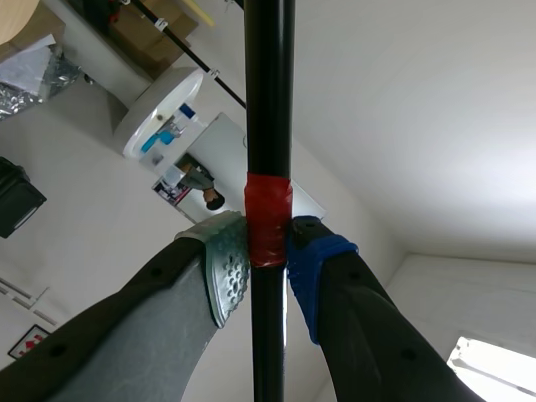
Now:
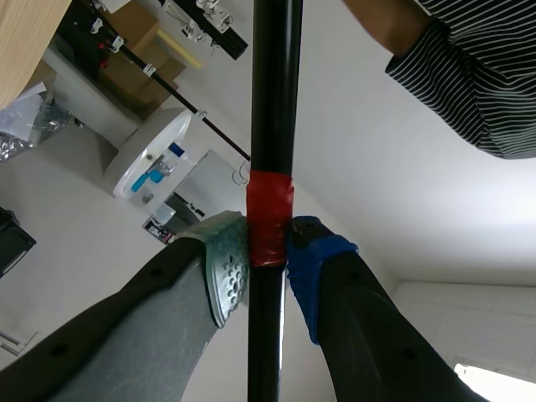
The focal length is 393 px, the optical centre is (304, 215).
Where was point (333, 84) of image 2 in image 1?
[351, 46]
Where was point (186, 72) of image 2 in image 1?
[198, 30]
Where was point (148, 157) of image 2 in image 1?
[158, 117]
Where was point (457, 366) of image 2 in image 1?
[460, 339]
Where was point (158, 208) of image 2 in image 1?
[168, 170]
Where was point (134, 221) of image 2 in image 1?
[144, 182]
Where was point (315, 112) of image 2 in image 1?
[331, 76]
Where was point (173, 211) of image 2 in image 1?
[183, 173]
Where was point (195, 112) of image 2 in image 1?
[207, 71]
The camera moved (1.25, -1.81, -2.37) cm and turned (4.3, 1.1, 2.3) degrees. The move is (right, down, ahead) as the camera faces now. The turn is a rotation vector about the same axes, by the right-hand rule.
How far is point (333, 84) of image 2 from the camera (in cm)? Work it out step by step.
Match in image 1: (351, 46)
Lens distortion: small
With the camera's turn undone = (351, 46) rotated by (-4.3, -1.1, -2.3) degrees = (336, 79)
Disparity in y = 79 - 84 = -5 px, too small to triangulate
Depth by eye: about 171.8 cm
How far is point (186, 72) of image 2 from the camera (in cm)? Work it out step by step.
Match in image 1: (198, 30)
Lens distortion: small
With the camera's turn undone = (198, 30) rotated by (-4.3, -1.1, -2.3) degrees = (187, 68)
Disparity in y = 68 - 72 = -4 px, too small to triangulate
Depth by eye: about 235.4 cm
